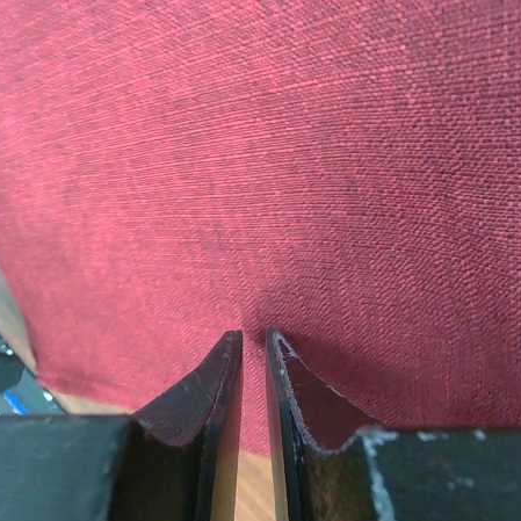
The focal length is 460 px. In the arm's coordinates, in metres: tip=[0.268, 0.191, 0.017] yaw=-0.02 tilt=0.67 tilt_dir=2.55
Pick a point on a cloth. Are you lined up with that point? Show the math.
Cloth: at (348, 176)
Spot straight below the gripper: (262, 331)
Error right in the image ≈ 0.025 m
Error up in the image ≈ 0.058 m
Image right, in the arm's axes = (cos(yaw), sin(yaw)) = (cos(-0.02), sin(-0.02)) = (1.000, -0.020)
Image up, in the arm's axes = (-sin(yaw), cos(yaw)) = (0.020, 1.000)
Move = error right * image right + error up * image up = 0.025 * (1.000, -0.020) + 0.058 * (0.020, 1.000) = (0.026, 0.058) m
New position = tip + move = (0.268, 0.191) + (0.026, 0.058) = (0.294, 0.249) m
Length of the move = sqrt(0.026^2 + 0.058^2) = 0.064 m
Lined up (within 0.02 m)? 0.064 >= 0.02, so no
